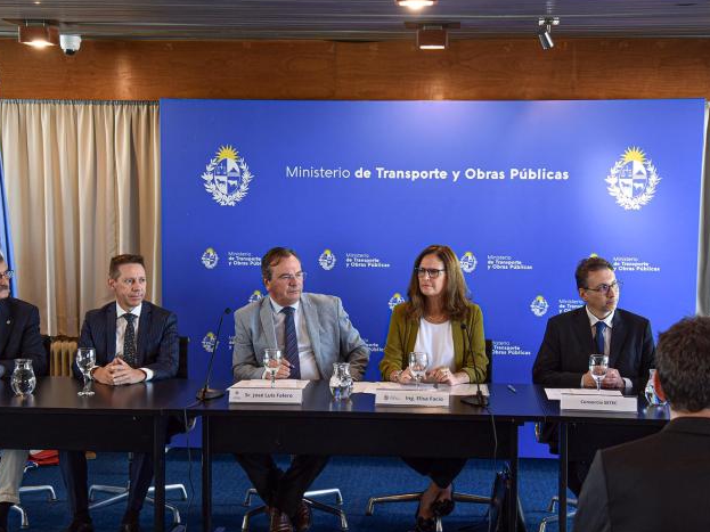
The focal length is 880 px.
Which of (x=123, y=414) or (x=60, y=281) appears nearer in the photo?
(x=123, y=414)

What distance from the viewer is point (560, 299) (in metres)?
5.56

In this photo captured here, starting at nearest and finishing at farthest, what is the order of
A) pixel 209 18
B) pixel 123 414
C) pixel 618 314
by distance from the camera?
pixel 123 414 → pixel 618 314 → pixel 209 18

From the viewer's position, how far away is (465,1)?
4.74m

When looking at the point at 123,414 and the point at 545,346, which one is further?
the point at 545,346

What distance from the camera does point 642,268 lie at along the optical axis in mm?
5490

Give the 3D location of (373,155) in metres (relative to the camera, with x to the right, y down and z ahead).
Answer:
(0.12, -0.70, 5.65)

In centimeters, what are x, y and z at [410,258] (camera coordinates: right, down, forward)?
(36, -5, 565)

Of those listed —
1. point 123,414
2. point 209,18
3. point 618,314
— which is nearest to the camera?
point 123,414

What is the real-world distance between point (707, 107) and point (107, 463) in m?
4.54

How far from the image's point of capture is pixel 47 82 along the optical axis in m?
6.06

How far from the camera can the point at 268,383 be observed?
151 inches

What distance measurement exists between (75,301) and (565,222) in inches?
131

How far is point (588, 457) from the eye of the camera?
354 centimetres

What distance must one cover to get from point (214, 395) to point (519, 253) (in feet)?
8.36

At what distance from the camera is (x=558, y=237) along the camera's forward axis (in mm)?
5558

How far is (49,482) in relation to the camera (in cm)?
527

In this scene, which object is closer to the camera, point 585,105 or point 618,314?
point 618,314

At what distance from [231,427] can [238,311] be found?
0.92m

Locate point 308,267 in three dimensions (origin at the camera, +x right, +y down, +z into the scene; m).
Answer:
(-0.30, 0.01, 5.68)

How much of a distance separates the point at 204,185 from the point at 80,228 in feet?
3.24

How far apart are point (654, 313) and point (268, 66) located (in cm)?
298

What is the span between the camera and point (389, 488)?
5135mm
